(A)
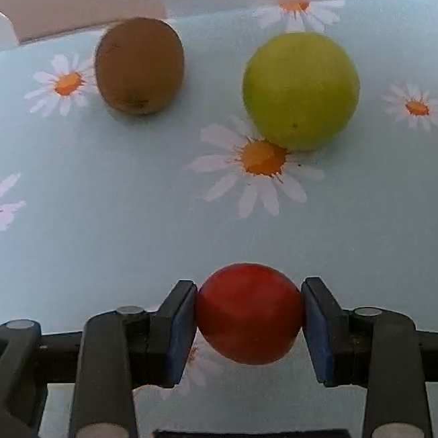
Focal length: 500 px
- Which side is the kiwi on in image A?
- Left.
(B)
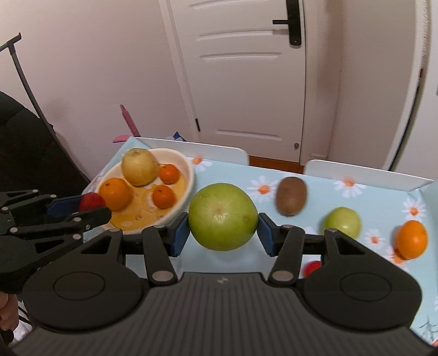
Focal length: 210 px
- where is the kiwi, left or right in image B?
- Right.
